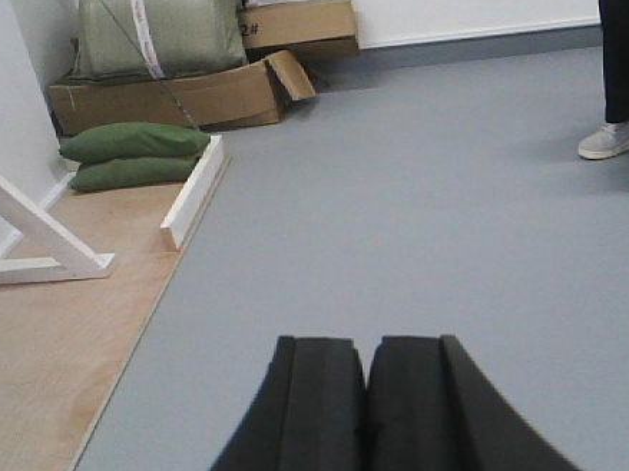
By my estimate, pixel (40, 75) is 2.92 m from the camera.
Relative to the camera, pixel (321, 116) sits at a depth of 2.81 m.
The z-distance from the camera to pixel (218, 62) is 2.66 m.
From where the picture was taken, pixel (411, 68) is about 3.17 m away.
Relative to the camera, pixel (573, 96) sits at a depth of 2.59 m.
The z-distance from the camera to pixel (22, 388) is 1.60 m.
Seen from the camera, pixel (581, 371) lies at a depth of 1.38 m.
